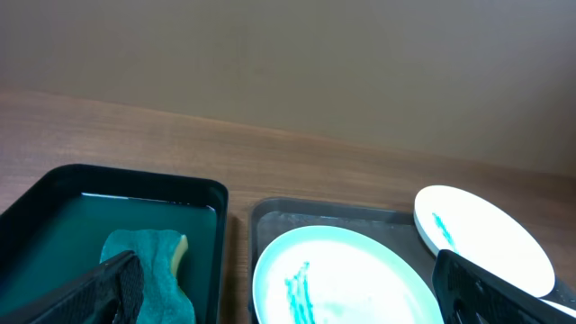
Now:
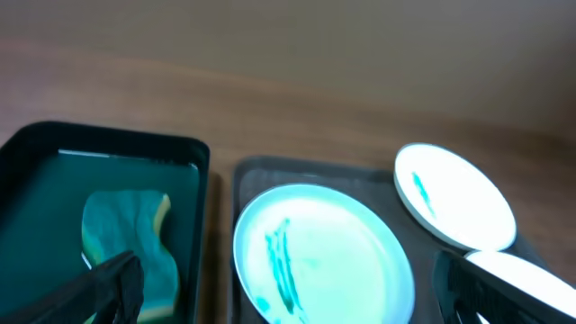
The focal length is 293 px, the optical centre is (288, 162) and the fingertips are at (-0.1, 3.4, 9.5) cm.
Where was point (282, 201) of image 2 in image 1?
[301, 243]
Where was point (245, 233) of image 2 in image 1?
[263, 276]
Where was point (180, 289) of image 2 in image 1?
out of view
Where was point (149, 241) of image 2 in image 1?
[166, 282]
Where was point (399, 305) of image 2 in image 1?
out of view
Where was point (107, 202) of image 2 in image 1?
[126, 241]
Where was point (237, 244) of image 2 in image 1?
[256, 287]
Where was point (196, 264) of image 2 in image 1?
[215, 306]
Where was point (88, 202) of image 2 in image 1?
[107, 242]
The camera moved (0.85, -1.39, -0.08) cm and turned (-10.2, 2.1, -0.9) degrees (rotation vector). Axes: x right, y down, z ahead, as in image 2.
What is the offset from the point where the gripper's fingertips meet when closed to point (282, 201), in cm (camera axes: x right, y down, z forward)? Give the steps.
Match in image 1: (301, 243)
Lens distortion: small, but the point shifts too little to triangulate reliably
Depth by eye: about 34.4 cm
Right of the camera = (x - centre x) * depth / focal length = (282 - 288) * 34.4 / 293 = -0.7 cm
Down from the camera = (y - centre y) * depth / focal length = (201 - 162) * 34.4 / 293 = 4.6 cm
From the fingertips = (right, down, depth) - fingertips = (-0.7, 4.6, 34.4) - (-0.1, 3.4, 9.5) = (-0.6, 1.2, 24.9) cm
Between the fingers? no
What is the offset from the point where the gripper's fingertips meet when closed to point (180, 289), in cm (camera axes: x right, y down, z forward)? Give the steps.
Match in image 1: out of view, so can't triangulate
Depth by eye: about 23.0 cm
Right of the camera = (x - centre x) * depth / focal length = (180 - 288) * 23.0 / 293 = -8.5 cm
Down from the camera = (y - centre y) * depth / focal length = (289 - 162) * 23.0 / 293 = 10.0 cm
From the fingertips = (right, down, depth) - fingertips = (-8.5, 10.0, 23.0) - (-0.1, 3.4, 9.5) = (-8.4, 6.6, 13.5) cm
Between the fingers? no
